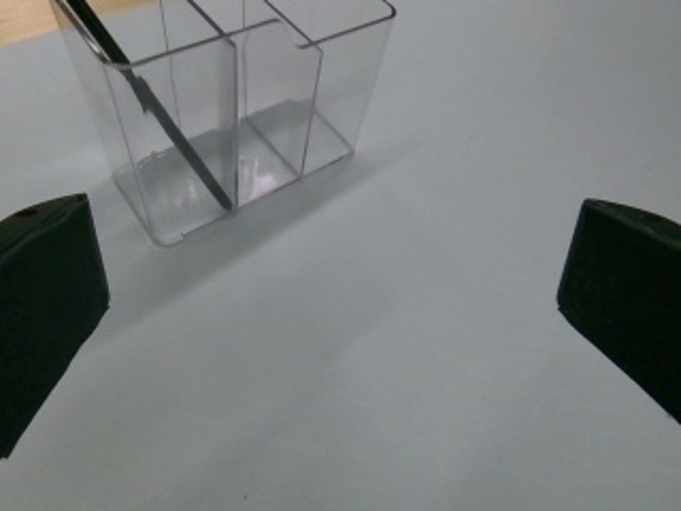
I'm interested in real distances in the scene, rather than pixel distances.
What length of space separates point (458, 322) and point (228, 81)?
5.84 inches

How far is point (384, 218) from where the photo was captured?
25.3 centimetres

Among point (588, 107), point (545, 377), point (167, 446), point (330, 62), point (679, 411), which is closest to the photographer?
point (679, 411)

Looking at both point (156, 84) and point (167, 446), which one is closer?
point (156, 84)

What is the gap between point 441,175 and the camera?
278mm

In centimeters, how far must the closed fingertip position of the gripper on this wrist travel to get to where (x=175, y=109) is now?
8.8

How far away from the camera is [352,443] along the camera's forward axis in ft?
0.610

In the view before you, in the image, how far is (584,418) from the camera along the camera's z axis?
210mm

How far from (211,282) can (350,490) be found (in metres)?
0.107

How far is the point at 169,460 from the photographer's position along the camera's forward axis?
17.0 cm

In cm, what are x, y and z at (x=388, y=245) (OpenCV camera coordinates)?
(2.4, -0.5, 24.3)

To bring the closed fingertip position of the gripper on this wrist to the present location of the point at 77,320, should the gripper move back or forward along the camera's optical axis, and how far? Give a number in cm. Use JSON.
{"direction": "back", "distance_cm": 3.1}

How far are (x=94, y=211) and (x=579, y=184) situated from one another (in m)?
0.279

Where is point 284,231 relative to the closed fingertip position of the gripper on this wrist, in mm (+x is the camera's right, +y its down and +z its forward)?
(-26, -8, 129)

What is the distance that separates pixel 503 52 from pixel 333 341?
277 millimetres

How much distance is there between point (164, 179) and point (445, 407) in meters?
0.152

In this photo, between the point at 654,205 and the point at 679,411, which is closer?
the point at 679,411

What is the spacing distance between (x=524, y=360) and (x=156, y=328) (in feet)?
0.551

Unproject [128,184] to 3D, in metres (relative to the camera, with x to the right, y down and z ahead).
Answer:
(-0.095, -0.032, 0.200)

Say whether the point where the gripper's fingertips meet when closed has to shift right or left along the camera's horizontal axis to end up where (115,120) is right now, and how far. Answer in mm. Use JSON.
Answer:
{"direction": "left", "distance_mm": 76}

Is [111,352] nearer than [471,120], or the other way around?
[111,352]

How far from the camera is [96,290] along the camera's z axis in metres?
0.083

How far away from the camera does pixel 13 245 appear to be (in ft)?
0.206

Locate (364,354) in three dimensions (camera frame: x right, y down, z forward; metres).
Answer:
(0.010, 0.044, 0.208)

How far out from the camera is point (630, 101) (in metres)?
0.352

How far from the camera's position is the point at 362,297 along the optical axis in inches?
8.80

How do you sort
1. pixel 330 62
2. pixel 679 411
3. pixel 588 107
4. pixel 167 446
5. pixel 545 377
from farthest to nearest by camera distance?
1. pixel 588 107
2. pixel 545 377
3. pixel 330 62
4. pixel 167 446
5. pixel 679 411
